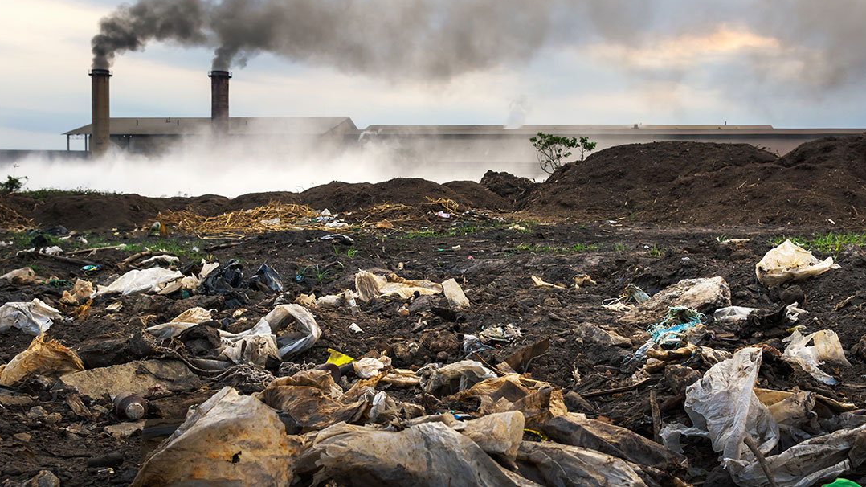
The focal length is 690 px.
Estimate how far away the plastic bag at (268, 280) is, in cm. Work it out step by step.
Opposite edges: (249, 279), (281, 279)
Real size: about 27.7 cm
Apparent size = 281 - 249 = 32 px
Distance = focal length * real size / apparent size = 690 * 27.7 / 32 = 597.3 cm
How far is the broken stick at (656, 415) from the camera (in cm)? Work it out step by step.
Opposite edges: (653, 389), (658, 440)
Real size: about 21.3 cm
Apparent size = sqrt((658 - 653)^2 + (440 - 389)^2) = 51 px
Distance = focal length * real size / apparent size = 690 * 21.3 / 51 = 288.2 cm
